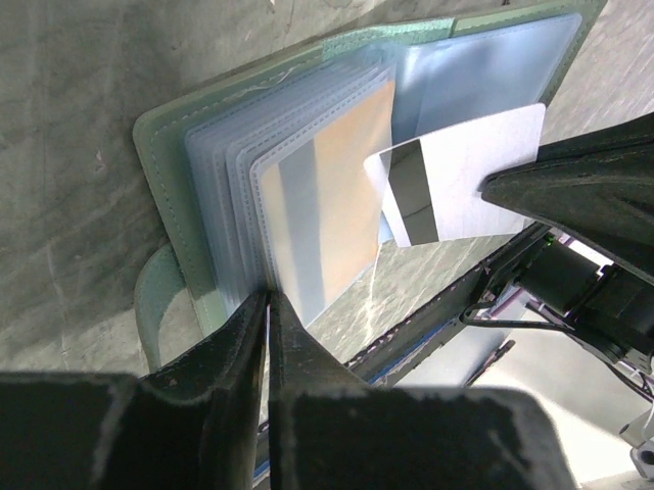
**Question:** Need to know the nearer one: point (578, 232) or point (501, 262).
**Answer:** point (578, 232)

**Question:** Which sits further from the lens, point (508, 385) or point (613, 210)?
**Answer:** point (508, 385)

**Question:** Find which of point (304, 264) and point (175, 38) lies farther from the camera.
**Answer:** point (304, 264)

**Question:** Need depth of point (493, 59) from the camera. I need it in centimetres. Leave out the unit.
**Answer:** 14.6

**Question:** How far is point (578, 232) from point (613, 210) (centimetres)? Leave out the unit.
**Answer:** 1.5

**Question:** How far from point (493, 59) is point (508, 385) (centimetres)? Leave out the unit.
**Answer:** 122.5

